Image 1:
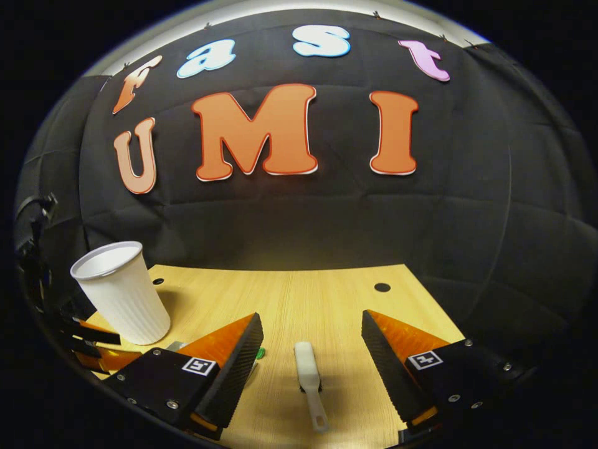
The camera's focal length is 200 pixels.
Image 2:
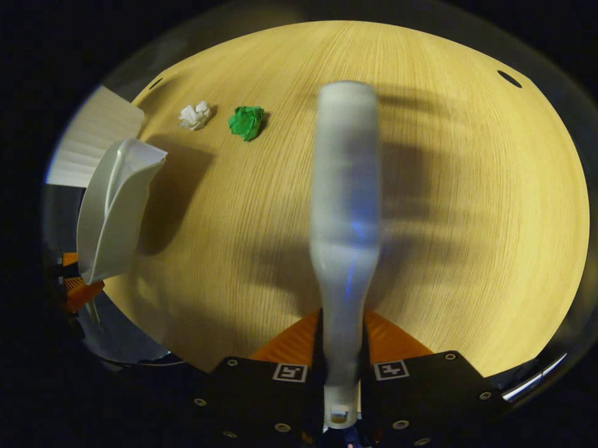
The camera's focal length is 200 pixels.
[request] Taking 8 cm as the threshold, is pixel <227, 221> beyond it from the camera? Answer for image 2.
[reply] yep
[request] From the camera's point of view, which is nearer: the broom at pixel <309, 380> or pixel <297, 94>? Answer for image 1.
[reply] the broom at pixel <309, 380>
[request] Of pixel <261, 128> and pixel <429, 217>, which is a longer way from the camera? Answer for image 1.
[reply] pixel <429, 217>
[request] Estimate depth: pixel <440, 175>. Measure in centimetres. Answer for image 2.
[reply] 11.6 cm
